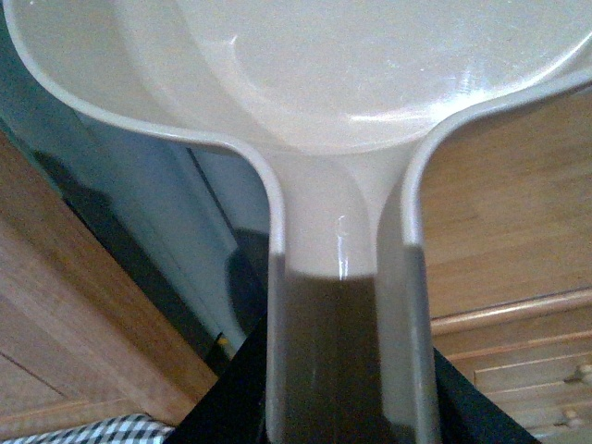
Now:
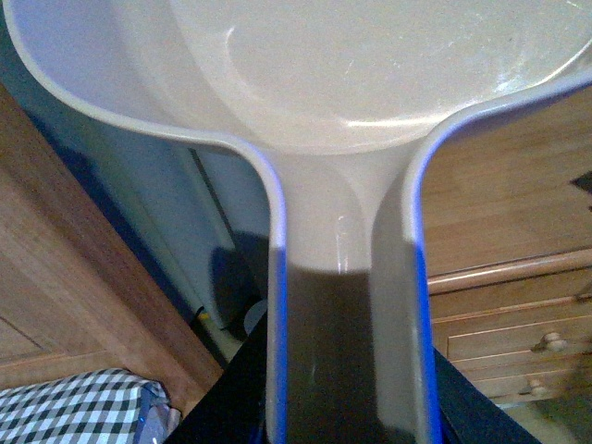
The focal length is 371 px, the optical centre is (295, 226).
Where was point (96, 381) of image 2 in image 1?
[120, 429]
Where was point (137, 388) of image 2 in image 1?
[159, 438]
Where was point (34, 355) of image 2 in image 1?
[58, 403]
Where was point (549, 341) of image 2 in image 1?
[584, 373]
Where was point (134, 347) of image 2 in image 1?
[155, 394]
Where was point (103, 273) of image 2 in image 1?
[122, 327]
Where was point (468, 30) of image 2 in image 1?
hidden
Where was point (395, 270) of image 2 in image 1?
on the gripper
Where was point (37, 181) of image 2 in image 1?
[55, 245]
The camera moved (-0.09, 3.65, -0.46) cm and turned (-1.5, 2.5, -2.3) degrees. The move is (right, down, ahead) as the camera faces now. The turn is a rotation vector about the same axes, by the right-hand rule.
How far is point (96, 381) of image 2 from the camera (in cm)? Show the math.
In image 1: (120, 429)
Lens distortion: small
With the camera's turn undone = (120, 429) rotated by (1.5, -2.5, 2.3) degrees = (94, 413)
Disparity in y = 413 - 381 = 32 px
Pixels from centre = 413 - 226 = 187 px
Depth = (focal length * move down - pixels from centre * move ahead) / disparity = (371 * 3.65 - 187 * (-0.46)) / 32 = (1354.15 - (-86.02)) / 32 = 1440.17 / 32 = 45.0 cm
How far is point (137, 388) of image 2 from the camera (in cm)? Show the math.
In image 1: (159, 438)
Lens distortion: small
With the camera's turn undone = (159, 438) rotated by (1.5, -2.5, 2.3) degrees = (134, 423)
Disparity in y = 423 - 388 = 35 px
Pixels from centre = 423 - 226 = 197 px
Depth = (focal length * move down - pixels from centre * move ahead) / disparity = (371 * 3.65 - 197 * (-0.46)) / 35 = (1354.15 - (-90.62)) / 35 = 1444.77 / 35 = 41.3 cm
